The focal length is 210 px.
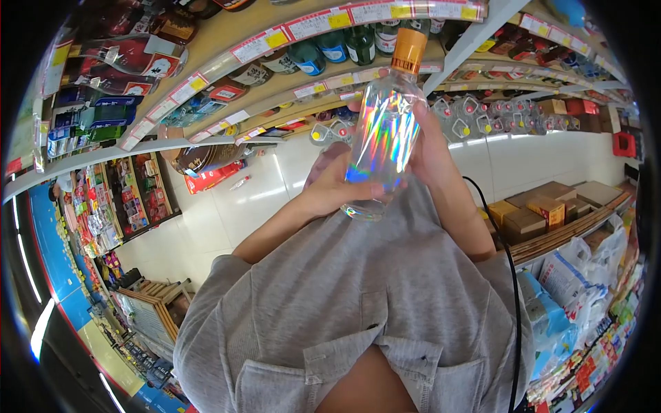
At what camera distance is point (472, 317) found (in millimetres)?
165

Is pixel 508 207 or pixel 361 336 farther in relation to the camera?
pixel 508 207

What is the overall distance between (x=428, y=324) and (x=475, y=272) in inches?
4.48

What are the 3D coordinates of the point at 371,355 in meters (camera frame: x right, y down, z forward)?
(0.038, 0.126, 0.154)

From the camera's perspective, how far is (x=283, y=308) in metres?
0.196

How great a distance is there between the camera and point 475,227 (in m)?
0.285

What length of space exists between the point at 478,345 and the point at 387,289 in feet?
0.397

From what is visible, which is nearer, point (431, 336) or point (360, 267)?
point (431, 336)

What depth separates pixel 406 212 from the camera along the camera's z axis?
1.110ft

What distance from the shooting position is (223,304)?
191 mm

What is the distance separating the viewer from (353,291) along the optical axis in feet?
0.682

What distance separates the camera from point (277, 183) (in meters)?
1.735

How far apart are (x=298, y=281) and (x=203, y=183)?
1560 mm

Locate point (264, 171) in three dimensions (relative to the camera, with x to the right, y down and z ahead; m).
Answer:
(-0.511, -0.321, 1.637)

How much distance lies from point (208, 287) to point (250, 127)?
32.19 inches

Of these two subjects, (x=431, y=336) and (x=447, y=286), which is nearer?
(x=431, y=336)

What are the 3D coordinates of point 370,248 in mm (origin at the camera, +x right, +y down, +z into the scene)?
(56, 49, 277)

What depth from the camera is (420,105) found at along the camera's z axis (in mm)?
183

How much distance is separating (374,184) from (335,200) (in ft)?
0.172

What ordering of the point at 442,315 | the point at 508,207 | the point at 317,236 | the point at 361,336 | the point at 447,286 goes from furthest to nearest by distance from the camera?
the point at 508,207 → the point at 317,236 → the point at 447,286 → the point at 442,315 → the point at 361,336

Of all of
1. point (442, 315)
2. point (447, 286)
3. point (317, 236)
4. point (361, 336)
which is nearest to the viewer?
point (361, 336)

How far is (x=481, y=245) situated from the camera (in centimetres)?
29.1

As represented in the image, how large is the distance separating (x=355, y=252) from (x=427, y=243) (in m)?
0.102
